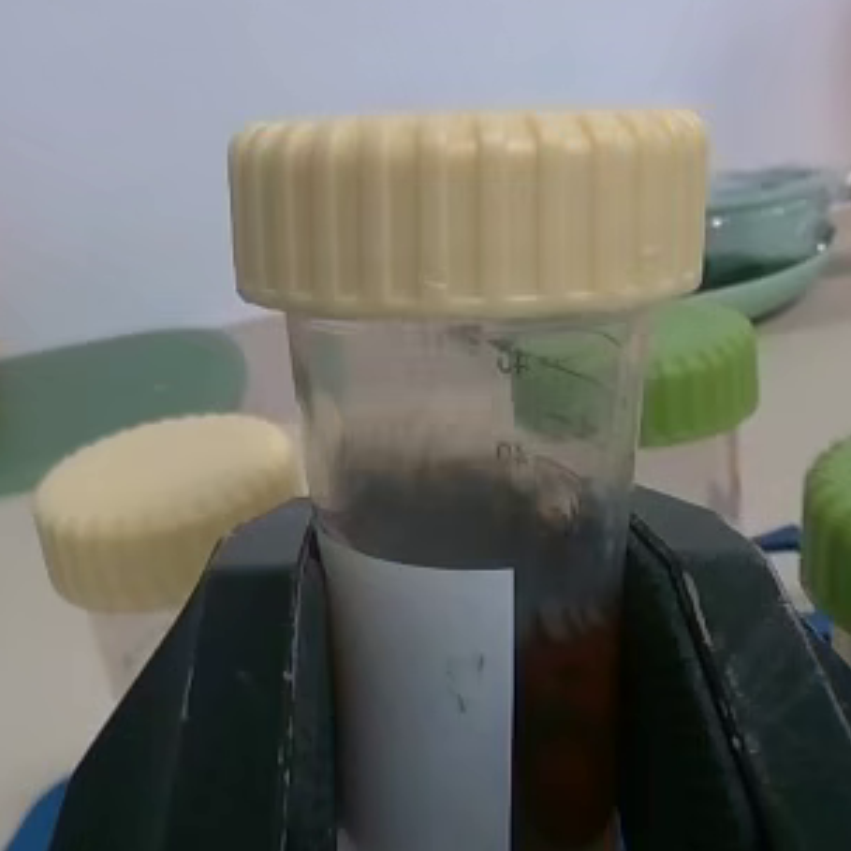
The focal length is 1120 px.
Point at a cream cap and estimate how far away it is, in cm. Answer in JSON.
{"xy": [490, 214], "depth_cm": 6.7}
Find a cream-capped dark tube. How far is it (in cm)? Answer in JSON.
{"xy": [447, 256], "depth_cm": 6.8}
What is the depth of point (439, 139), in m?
0.067
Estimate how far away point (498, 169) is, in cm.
6.7
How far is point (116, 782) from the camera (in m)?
0.064
